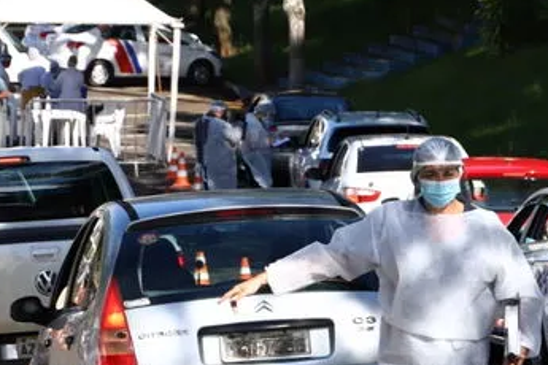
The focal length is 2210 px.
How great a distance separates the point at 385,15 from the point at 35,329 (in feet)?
125

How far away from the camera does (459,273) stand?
849 centimetres

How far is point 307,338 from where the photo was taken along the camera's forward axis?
33.0 ft

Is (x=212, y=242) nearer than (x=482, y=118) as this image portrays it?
Yes

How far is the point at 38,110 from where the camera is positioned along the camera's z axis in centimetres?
3373

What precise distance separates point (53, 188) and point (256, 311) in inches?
217

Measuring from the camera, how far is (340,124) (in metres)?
27.7

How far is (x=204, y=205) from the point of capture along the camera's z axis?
35.3 feet

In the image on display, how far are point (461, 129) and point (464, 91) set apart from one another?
11.2 feet

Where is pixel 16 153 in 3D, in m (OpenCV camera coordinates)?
(-1.79, -0.20, 15.42)

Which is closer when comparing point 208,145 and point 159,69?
point 208,145

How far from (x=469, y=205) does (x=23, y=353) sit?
5356 mm

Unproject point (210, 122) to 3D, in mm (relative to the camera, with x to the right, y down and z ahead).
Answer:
(-868, -814, 30321)

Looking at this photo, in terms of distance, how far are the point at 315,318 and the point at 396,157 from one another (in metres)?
14.4

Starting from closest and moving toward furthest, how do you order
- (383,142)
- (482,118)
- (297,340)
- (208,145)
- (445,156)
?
1. (445,156)
2. (297,340)
3. (383,142)
4. (208,145)
5. (482,118)

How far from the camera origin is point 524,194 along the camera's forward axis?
20527 mm

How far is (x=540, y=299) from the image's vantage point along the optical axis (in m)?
8.63

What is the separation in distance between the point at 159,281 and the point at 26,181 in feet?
17.0

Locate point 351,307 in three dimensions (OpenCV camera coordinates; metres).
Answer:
(0.36, 0.57, 10.16)

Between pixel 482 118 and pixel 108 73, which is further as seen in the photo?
pixel 108 73

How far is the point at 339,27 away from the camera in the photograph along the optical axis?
52.5 metres

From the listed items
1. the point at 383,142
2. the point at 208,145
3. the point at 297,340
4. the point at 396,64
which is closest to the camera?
the point at 297,340

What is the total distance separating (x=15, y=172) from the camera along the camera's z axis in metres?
15.4
